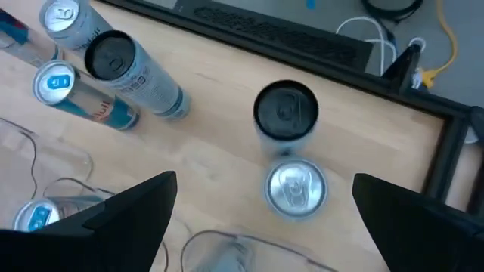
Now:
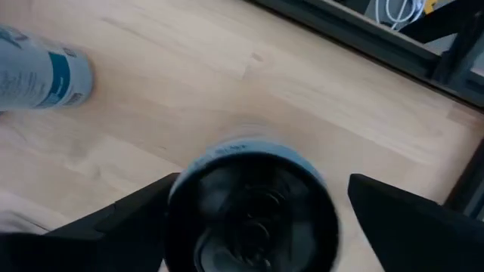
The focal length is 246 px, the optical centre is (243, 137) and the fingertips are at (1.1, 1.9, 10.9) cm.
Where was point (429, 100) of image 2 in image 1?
[396, 109]
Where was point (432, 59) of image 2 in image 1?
[388, 83]
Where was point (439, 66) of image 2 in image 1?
[392, 86]
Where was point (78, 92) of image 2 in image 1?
[183, 109]
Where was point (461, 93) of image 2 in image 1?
[410, 100]
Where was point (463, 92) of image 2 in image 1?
[412, 100]
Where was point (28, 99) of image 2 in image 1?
[164, 106]
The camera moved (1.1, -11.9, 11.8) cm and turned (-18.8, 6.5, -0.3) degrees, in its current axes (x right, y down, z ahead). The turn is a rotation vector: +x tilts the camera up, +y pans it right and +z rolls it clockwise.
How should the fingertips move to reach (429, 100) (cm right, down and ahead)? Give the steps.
Same point in image 1: (396, 109)
Lens distortion: small
With the camera's turn undone = (396, 109) rotated by (18.8, -6.5, 0.3) degrees = (372, 26)
Parallax in y = 26 - 100 = -74 px
Pixels from centre = 26 - 137 = -111 px
Depth = (focal length * move down - pixels from centre * move ahead) / parallax = (246 * (-11.9) - (-111) * 11.8) / (-74) = (-2927.4 - (-1309.8)) / (-74) = -1617.6 / (-74) = 21.9 cm
Right of the camera ~ 16.8 cm
Down from the camera ~ -3.4 cm
From the fingertips = (right, down, depth) - fingertips = (16.8, -3.4, 21.9) - (1.1, 1.9, 10.9) = (15.7, -5.3, 11.0) cm
Would closing now pinch that exact spot? no
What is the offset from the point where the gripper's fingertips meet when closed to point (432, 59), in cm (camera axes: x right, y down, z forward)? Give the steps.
Same point in image 1: (388, 83)
Lens distortion: small
With the camera's turn undone = (388, 83) rotated by (18.8, -6.5, 0.3) degrees = (369, -4)
Parallax in x = 369 - 432 = -63 px
Pixels from centre = 369 - 243 = 126 px
Depth = (focal length * move right - pixels from centre * move ahead) / parallax = (246 * 1.1 - 126 * 11.8) / (-63) = (270.6 - 1486.8) / (-63) = -1216.2 / (-63) = 19.3 cm
Right of the camera ~ 15.0 cm
Down from the camera ~ -6.3 cm
From the fingertips = (right, down, depth) - fingertips = (15.0, -6.3, 19.3) - (1.1, 1.9, 10.9) = (13.9, -8.2, 8.4) cm
Would closing now pinch that exact spot? no
